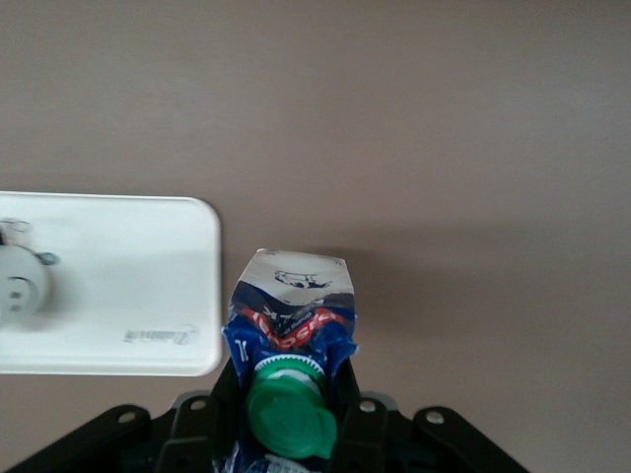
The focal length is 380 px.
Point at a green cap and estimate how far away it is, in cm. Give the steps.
Pixel: (290, 421)
Edges: (247, 409), (324, 406)
Apparent span = sqrt((324 - 247)^2 + (409 - 406)^2) = 77 px
Real span: about 2.7 cm
Depth = focal length * real span / apparent span = 380 * 2.7 / 77 = 13.3 cm
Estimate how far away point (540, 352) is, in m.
0.49
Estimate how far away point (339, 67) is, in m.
0.41
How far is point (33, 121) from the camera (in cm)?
41.2
